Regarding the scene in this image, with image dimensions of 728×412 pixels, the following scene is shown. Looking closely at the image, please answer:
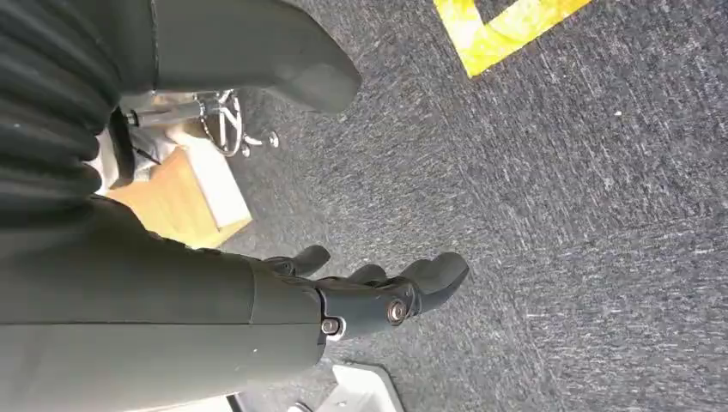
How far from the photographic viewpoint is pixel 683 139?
1.579 ft

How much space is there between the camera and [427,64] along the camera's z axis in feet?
2.36

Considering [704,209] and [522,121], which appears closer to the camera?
[704,209]

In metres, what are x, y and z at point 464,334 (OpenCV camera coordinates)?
(0.242, 0.304, 0.895)

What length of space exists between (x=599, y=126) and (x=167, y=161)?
139.0 centimetres

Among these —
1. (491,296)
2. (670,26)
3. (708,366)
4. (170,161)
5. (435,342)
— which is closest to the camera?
(670,26)

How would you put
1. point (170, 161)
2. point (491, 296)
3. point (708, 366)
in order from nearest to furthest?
point (708, 366)
point (491, 296)
point (170, 161)

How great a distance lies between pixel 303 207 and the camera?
1.23m

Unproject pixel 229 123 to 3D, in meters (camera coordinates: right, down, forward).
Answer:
(-0.462, -0.293, 1.269)

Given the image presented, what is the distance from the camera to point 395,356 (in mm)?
1146

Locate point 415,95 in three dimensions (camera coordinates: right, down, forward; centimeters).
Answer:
(10.5, -23.2, 76.1)

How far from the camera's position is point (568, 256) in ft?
2.11

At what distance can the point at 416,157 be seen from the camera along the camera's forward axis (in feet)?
2.68

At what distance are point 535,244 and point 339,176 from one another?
546 millimetres

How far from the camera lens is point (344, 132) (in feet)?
3.15

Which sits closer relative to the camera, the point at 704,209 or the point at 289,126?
the point at 704,209

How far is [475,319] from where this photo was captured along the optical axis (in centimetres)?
85.4

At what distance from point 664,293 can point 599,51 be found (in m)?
0.37

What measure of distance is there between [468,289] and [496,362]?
187 mm

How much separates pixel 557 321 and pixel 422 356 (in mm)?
449

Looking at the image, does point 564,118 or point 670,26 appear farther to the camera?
point 564,118

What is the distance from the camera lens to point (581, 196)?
59.5 cm

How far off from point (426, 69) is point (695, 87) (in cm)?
41.2
